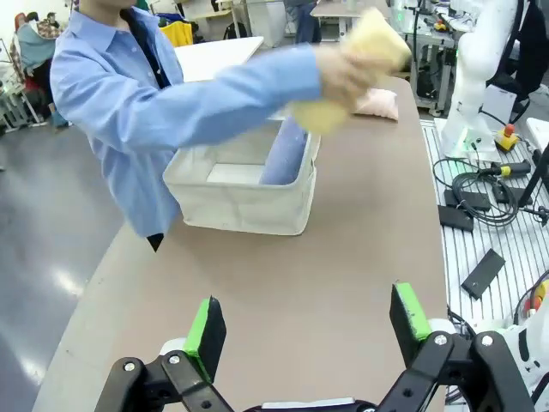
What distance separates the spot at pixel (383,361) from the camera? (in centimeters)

44.2 centimeters

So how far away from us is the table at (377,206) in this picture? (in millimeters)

657 millimeters

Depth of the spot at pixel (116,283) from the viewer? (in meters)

1.633 meters

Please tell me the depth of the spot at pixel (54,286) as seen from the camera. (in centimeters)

167.3 centimeters

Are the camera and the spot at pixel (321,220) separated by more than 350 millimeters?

yes

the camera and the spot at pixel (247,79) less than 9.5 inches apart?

no

